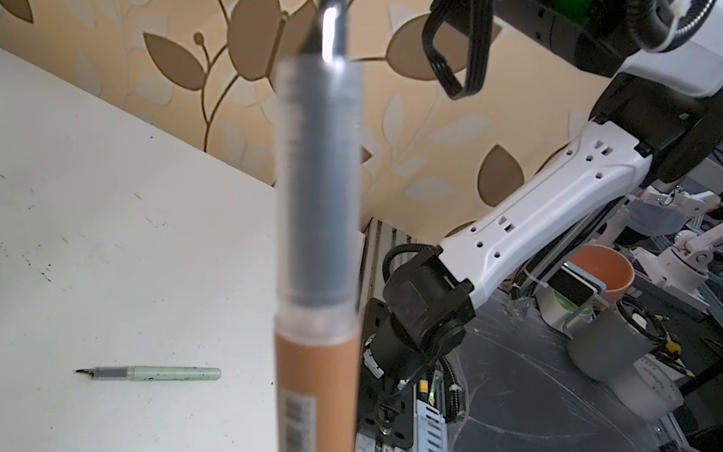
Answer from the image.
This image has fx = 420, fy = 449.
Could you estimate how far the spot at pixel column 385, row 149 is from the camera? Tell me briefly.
71.6 cm or so.
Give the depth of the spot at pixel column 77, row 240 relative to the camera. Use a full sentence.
The camera is 42.2 cm from the spot at pixel column 77, row 240.
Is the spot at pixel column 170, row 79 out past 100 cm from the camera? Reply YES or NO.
NO.
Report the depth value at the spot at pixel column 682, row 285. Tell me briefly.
Maybe 114.3 cm.
